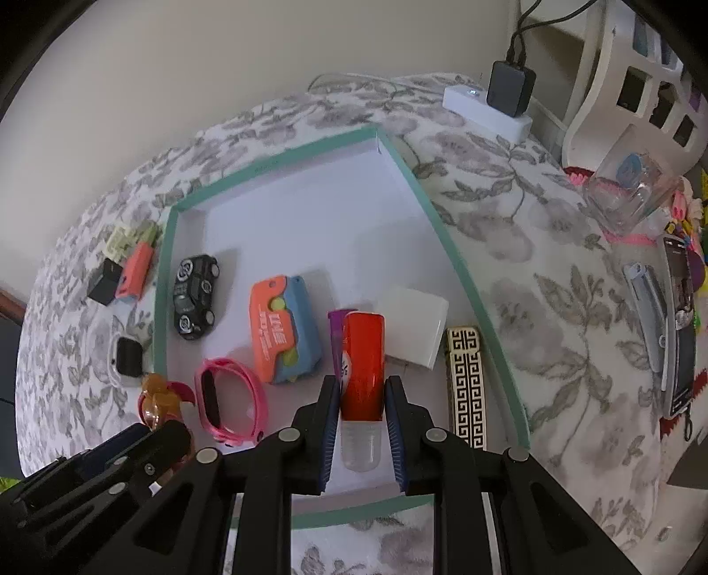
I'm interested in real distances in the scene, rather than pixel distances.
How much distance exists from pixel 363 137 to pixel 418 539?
13.31 inches

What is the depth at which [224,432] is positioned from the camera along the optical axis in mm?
154

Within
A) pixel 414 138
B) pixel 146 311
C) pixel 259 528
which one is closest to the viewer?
pixel 259 528

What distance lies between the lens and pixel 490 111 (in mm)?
231

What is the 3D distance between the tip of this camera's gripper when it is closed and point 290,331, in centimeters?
6.2

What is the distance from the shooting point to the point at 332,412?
3.85 inches

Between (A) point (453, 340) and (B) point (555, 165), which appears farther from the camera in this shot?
(B) point (555, 165)

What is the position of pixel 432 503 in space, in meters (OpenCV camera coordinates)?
(0.046, 0.121, 0.137)

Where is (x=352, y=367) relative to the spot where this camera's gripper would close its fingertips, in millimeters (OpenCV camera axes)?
(-4, -12, -11)

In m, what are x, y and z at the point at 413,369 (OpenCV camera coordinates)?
(0.034, 0.037, 0.167)

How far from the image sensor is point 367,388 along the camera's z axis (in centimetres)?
11.5

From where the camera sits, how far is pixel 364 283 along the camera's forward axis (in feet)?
0.64

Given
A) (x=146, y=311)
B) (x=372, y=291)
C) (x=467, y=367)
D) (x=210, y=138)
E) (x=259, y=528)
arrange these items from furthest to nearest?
(x=210, y=138) → (x=146, y=311) → (x=372, y=291) → (x=467, y=367) → (x=259, y=528)

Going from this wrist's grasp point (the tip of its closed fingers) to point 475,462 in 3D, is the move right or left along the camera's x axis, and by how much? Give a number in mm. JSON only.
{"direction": "right", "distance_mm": 32}

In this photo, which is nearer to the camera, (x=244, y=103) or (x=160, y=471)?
(x=160, y=471)

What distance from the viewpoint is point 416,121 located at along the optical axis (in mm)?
267

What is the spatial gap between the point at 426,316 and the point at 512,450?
0.312 feet

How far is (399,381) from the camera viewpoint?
114 millimetres

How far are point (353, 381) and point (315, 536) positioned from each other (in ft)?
0.41

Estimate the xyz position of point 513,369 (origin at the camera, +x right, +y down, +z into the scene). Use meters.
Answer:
(0.105, 0.039, 0.160)

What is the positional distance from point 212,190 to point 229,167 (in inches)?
2.68

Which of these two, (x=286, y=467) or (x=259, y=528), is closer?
(x=259, y=528)

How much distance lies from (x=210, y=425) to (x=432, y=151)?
0.31 m

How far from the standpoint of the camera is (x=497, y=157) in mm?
232

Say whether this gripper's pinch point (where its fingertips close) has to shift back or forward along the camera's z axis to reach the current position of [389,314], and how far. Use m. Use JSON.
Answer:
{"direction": "forward", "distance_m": 0.027}

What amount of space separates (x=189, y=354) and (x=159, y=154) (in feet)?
1.50

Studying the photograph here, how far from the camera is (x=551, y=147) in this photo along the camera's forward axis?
0.29 metres
